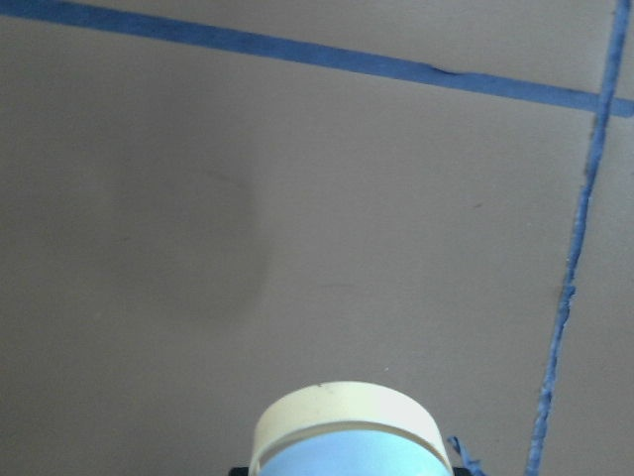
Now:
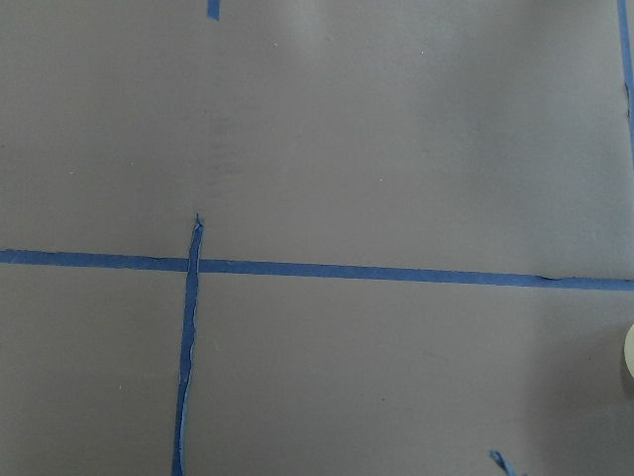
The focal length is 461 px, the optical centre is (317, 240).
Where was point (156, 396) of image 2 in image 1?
out of view
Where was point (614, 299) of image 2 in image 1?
[539, 120]
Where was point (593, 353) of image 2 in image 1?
[487, 199]
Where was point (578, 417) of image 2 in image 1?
[442, 289]
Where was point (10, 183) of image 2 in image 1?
out of view
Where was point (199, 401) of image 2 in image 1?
out of view
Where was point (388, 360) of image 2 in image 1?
[139, 178]
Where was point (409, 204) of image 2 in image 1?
out of view
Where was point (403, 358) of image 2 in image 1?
[166, 177]
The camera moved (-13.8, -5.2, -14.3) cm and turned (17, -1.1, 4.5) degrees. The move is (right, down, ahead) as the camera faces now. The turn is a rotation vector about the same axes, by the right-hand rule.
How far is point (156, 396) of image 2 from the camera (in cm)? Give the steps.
In image 1: out of view, so can't triangulate
Depth ≈ 33.3 cm
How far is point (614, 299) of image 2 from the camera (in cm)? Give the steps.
In image 1: (539, 120)
Lens distortion: small
With the camera's turn undone = (539, 120) rotated by (-17, 1.1, -4.5) degrees = (537, 242)
Shift in x = 537 - 614 = -77 px
Pixels from centre = 537 - 317 = 220 px
Depth = (focal length * move right - pixels from centre * move ahead) / shift = (461 * (-13.8) - 220 * (-14.3)) / (-77) = (-6361.8 - (-3146)) / (-77) = -3215.8 / (-77) = 41.8 cm
